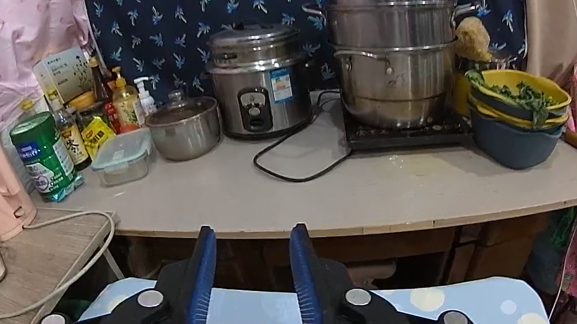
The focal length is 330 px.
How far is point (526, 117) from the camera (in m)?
0.419
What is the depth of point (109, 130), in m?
0.901
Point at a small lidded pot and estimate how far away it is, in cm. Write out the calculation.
Position in the image: (184, 127)
Endpoints: (153, 139), (218, 111)
Span in the image = √((218 - 153)² + (139 - 111)²) = 71 px
True span ≈ 17.7 cm
Depth = focal length · true span / span in the image = 330 · 17.7 / 71 = 82.3 cm
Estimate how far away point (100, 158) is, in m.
0.745
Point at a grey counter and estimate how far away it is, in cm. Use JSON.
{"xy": [355, 192], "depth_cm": 55.4}
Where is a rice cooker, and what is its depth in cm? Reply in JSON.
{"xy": [258, 87], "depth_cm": 73.0}
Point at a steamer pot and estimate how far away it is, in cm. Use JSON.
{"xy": [392, 50], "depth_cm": 53.5}
